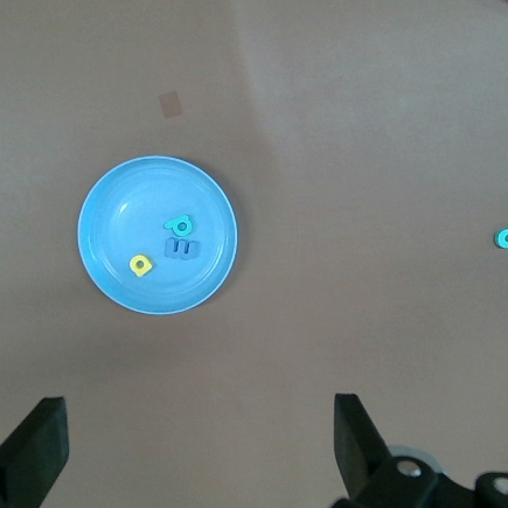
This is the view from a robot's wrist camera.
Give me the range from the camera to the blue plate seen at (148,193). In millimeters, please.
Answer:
570 millimeters
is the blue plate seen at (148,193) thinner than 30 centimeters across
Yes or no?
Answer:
yes
